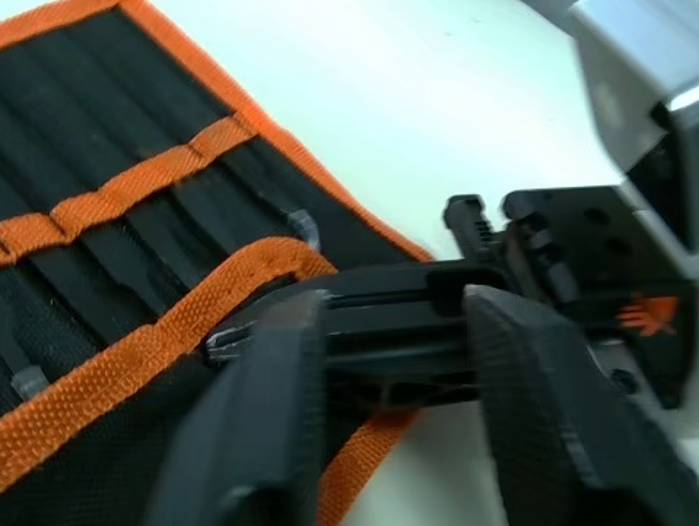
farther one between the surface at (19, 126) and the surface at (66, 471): The surface at (19, 126)
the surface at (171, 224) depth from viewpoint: 148 mm
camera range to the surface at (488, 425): 88 mm
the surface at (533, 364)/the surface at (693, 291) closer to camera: The surface at (533, 364)
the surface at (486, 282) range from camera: 139 mm
